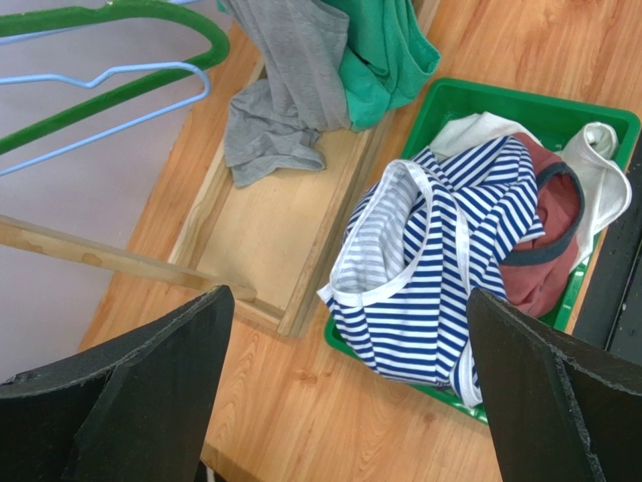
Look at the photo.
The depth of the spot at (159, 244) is 76.5 cm.
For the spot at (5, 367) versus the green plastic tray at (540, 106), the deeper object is the spot at (5, 367).
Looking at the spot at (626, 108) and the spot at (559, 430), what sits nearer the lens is the spot at (559, 430).
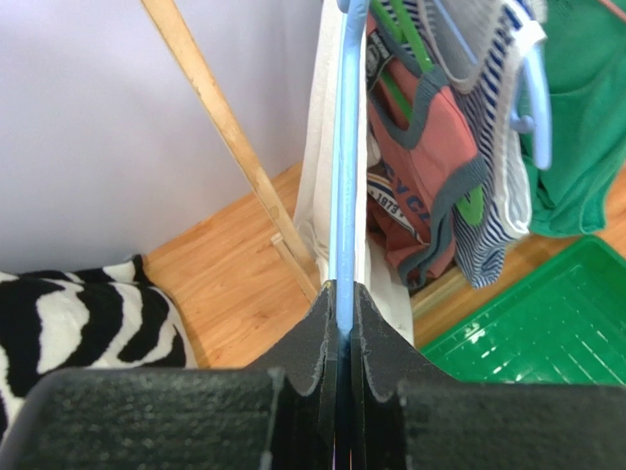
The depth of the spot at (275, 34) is 63.5 cm.
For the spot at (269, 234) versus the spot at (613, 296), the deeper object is the spot at (269, 234).
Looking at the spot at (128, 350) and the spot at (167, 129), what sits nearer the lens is the spot at (128, 350).
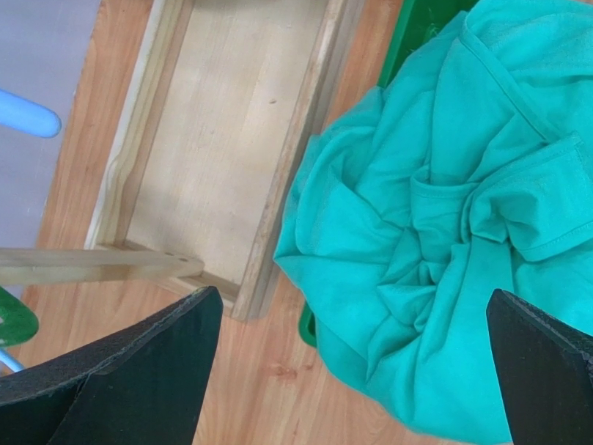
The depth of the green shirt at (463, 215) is 32.5 cm.
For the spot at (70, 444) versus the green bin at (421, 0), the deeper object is the green bin at (421, 0).
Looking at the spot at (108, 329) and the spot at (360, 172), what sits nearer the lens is the spot at (360, 172).
